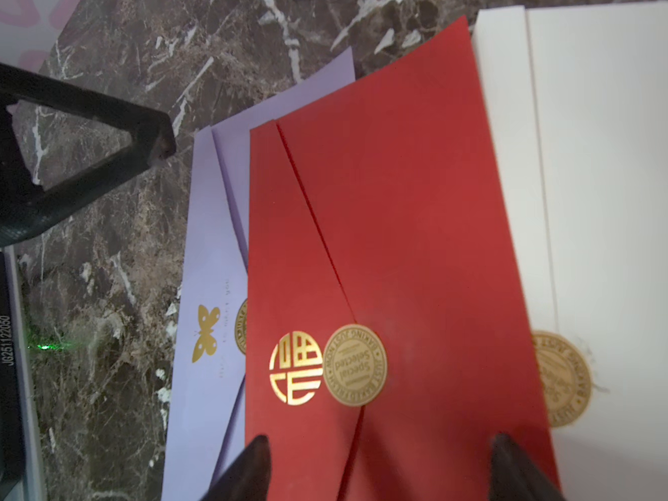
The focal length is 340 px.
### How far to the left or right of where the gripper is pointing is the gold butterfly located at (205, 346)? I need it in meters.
0.084 meters to the left

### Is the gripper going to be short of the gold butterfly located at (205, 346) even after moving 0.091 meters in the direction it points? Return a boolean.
false

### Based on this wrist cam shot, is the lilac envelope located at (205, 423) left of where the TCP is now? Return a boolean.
true

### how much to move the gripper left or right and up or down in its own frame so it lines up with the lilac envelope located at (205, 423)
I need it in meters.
0.079 meters to the left, 0.041 meters down

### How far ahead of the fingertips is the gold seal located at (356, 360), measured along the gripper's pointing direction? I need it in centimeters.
3.1 centimeters

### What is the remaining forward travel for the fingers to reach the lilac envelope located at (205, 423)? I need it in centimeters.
4.3 centimeters

